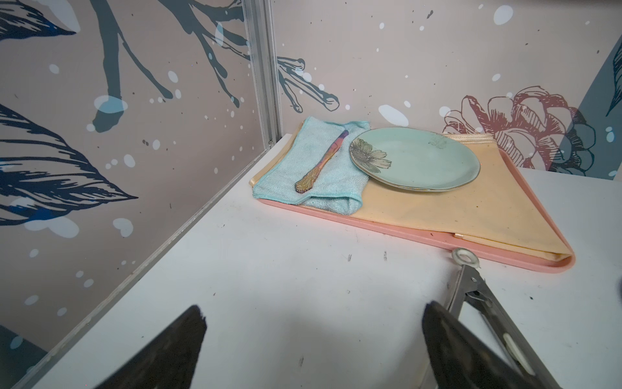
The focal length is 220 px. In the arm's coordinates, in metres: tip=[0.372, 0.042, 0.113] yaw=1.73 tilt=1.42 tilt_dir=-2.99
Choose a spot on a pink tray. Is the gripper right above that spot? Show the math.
Pink tray: at (505, 254)
Going straight down, the gripper lands: below the image
Offset right in the image ~ 0.208 m
Offset up in the image ~ 0.102 m
Image right, in the arm's axes = (cos(yaw), sin(yaw)) = (cos(1.73), sin(1.73)) = (-0.159, 0.987)
Image up, in the arm's axes = (-sin(yaw), cos(yaw)) = (-0.987, -0.159)
Move = offset right * image right + offset up * image up = 0.208 * (-0.159, 0.987) + 0.102 * (-0.987, -0.159) = (-0.134, 0.189) m
Goal = tip + move = (0.372, 0.042) + (-0.134, 0.189) = (0.238, 0.231) m
Distance to move = sqrt((-0.134)**2 + 0.189**2) = 0.232 m
Lined up (within 0.02 m)? 0.232 >= 0.02, so no
